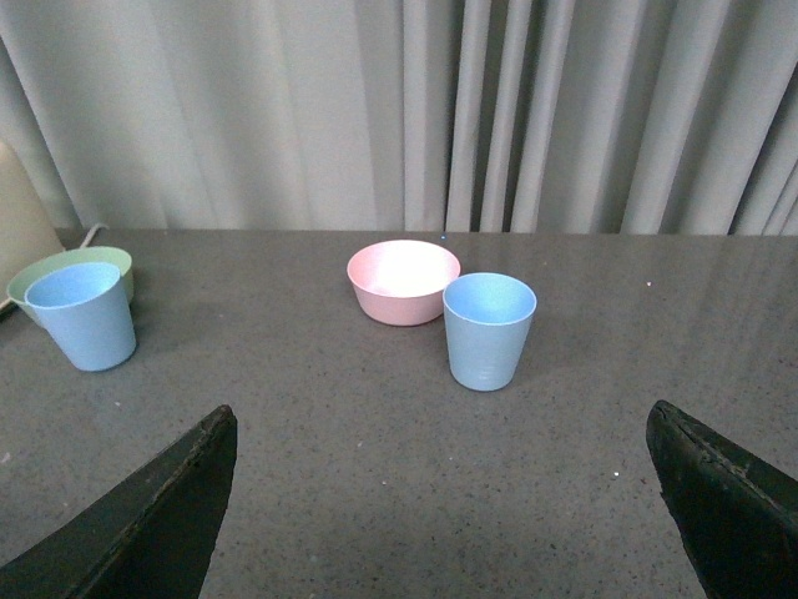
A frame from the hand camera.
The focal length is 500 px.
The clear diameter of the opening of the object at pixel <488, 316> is 72 millimeters.
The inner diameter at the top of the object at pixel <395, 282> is 121 millimeters.
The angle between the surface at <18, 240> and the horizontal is 89 deg.
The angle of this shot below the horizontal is 32 deg.
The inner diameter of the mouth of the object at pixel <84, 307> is 83 millimeters.
